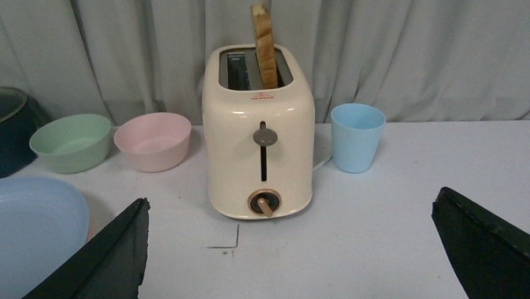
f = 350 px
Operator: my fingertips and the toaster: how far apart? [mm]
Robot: 257 millimeters.
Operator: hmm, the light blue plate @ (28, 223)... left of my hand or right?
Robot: I'm going with left.
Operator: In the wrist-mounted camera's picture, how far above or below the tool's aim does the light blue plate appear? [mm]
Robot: 256 millimeters down in the tool frame.
